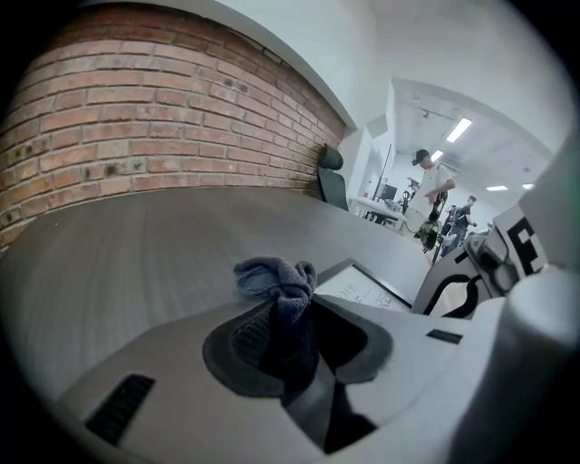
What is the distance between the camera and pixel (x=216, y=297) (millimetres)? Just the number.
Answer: 125
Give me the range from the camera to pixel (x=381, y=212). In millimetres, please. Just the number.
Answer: 1168
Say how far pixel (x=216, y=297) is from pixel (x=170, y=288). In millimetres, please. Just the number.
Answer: 54
